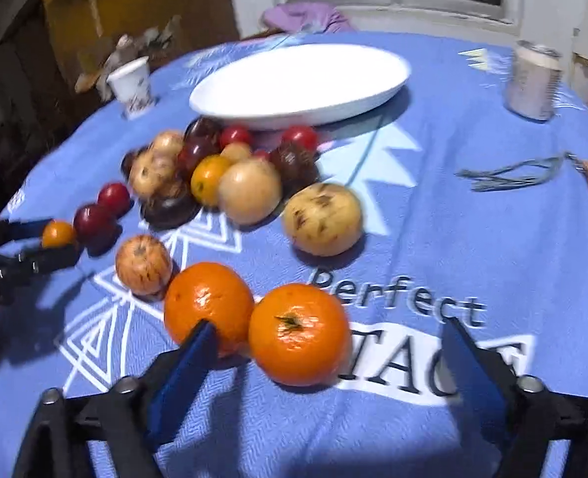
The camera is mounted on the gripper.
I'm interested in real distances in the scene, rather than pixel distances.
Input: How far would I have to move to get from the spot at column 364, row 88 to the spot at column 455, row 256 in a straight line?
Output: Around 0.246 m
Input: Who is nearer to the camera, the spot at column 485, row 166 or the spot at column 455, row 256?
Output: The spot at column 455, row 256
Input: How far from the camera would you say the spot at column 450, row 420 is?
Output: Around 0.099 m
Input: Depth to the spot at column 213, row 24, please.
Output: Around 1.157 m
Input: From where the camera is, is the spot at column 364, row 88 the more distant one compared to the spot at column 549, row 164?
Output: Yes
Input: Quick check: how far is the spot at column 430, row 216 from the spot at column 450, row 420?
Output: Around 0.126 m
Input: Is the gap between the camera and the spot at column 430, row 216 smaller than 0.09 m?
Output: No
